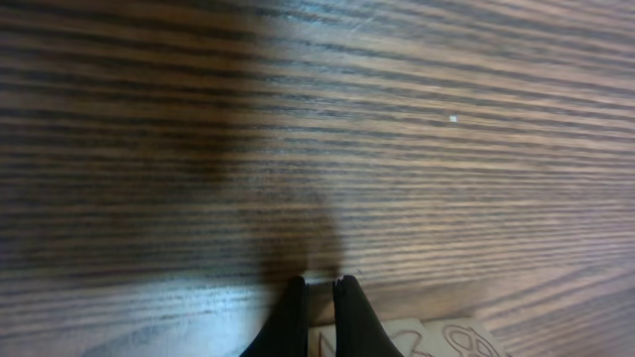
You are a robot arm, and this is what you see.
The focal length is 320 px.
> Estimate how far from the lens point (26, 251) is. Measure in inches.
2.8 in
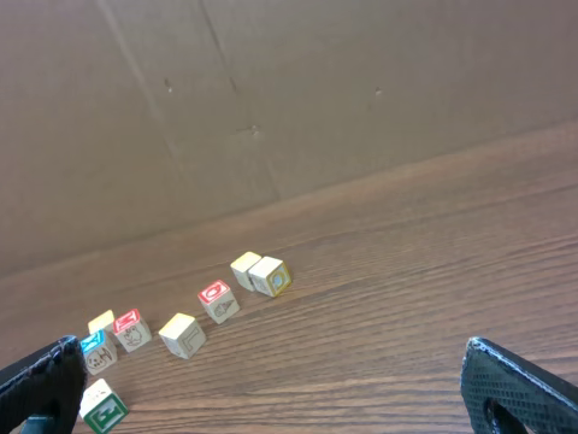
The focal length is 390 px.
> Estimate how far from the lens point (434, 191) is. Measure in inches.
20.1 in
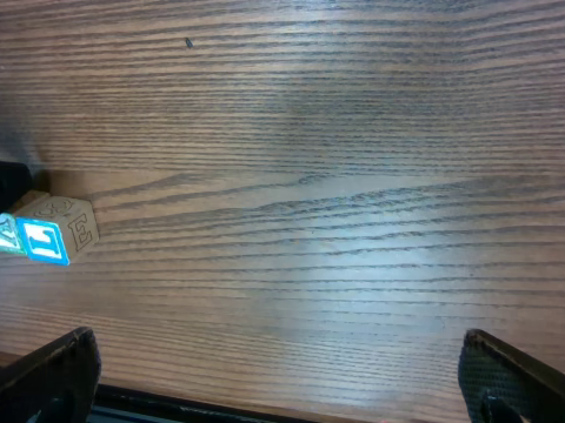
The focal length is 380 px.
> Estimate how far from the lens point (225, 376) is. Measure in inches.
11.4 in
